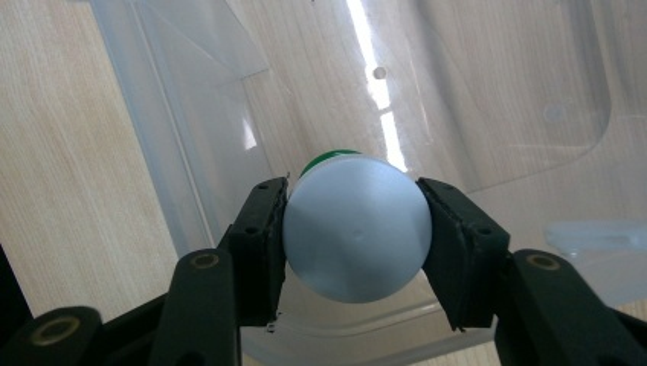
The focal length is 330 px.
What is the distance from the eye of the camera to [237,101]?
0.554 ft

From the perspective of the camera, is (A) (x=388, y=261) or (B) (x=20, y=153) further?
(B) (x=20, y=153)

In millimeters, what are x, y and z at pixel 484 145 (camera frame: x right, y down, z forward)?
(83, -19, 170)

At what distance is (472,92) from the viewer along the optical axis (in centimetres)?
16.7

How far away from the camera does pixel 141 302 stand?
7.13 inches

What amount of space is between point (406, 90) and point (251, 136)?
0.083m

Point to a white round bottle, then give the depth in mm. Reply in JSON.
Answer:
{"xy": [351, 229], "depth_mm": 85}

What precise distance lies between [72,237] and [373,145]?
16.8 centimetres

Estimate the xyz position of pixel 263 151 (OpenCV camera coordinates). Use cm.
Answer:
(-3.1, -1.6, 17.2)

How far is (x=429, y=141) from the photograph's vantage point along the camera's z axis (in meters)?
0.170

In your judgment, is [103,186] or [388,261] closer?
[388,261]

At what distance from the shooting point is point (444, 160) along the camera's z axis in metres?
0.171

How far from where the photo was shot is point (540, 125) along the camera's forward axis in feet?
0.555

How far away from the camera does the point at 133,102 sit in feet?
0.556

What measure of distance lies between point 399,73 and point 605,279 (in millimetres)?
155

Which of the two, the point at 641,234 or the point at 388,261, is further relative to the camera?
the point at 641,234

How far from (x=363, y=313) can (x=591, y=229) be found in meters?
0.129

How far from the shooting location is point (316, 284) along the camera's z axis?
0.286 feet
